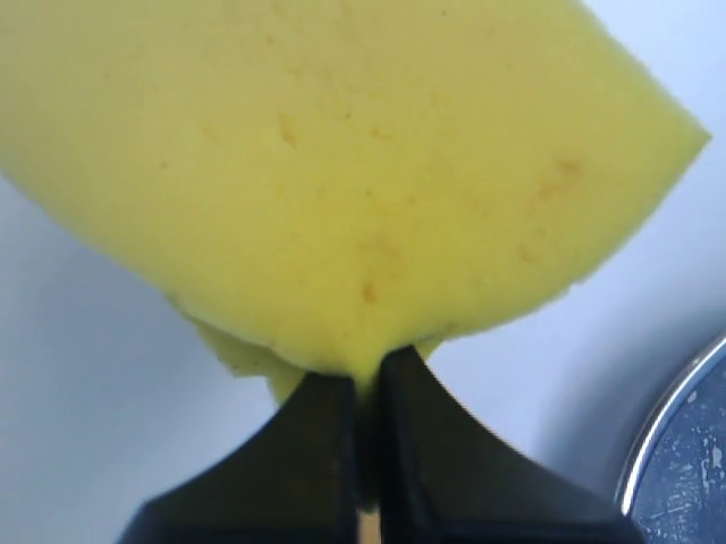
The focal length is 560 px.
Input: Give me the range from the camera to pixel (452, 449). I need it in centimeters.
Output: 7.2 cm
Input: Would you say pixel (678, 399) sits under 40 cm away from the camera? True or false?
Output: true
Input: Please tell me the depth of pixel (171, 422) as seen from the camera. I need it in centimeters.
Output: 25.4 cm
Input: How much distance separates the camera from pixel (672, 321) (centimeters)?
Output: 25.7 cm
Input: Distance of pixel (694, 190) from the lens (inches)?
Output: 9.9 in
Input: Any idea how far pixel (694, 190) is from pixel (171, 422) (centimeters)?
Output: 25.6 cm
